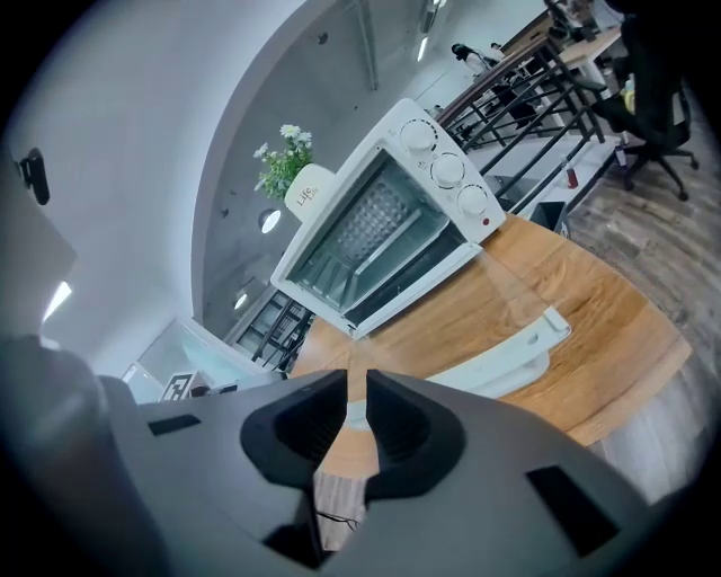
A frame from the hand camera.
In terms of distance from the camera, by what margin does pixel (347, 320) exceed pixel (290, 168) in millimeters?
122 millimetres
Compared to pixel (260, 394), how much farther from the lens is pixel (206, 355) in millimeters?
2100 millimetres
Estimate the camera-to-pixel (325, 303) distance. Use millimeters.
393 millimetres
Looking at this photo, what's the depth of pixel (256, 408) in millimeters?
52 millimetres
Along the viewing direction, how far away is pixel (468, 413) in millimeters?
51 millimetres
